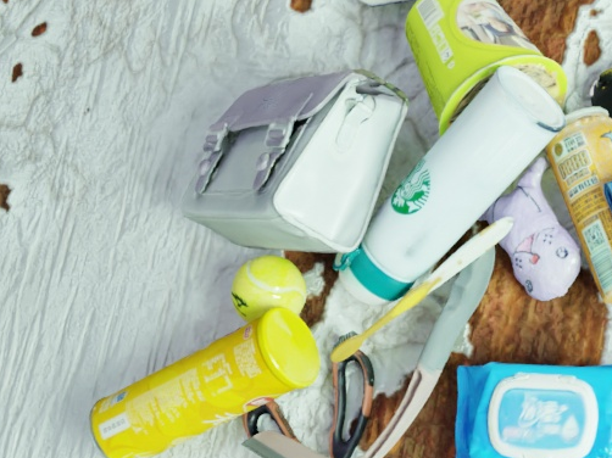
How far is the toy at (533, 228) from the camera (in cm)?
89.2
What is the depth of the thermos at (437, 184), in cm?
88.6
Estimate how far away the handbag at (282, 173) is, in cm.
94.5
